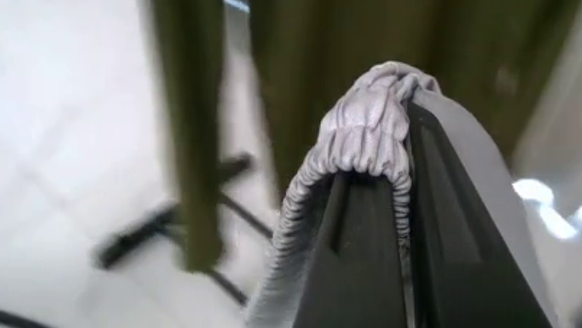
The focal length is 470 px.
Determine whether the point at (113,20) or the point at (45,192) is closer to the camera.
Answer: point at (45,192)
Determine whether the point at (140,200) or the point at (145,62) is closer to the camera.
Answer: point at (140,200)
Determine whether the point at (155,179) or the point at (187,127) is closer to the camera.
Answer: point at (187,127)
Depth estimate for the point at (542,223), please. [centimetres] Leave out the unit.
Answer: 109.4
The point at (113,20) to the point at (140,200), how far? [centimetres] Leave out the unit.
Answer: 72.8
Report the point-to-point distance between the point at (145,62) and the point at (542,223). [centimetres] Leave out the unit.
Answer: 117.3
